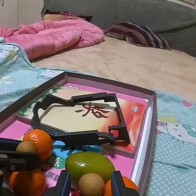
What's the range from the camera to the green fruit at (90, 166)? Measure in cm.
14.0 cm

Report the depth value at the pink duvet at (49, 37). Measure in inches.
27.7 in

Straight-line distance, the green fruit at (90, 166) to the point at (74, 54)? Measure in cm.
64.7 cm

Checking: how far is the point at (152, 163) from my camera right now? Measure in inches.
7.6 in

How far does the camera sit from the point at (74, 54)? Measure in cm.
72.0 cm

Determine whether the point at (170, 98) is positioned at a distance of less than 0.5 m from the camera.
yes

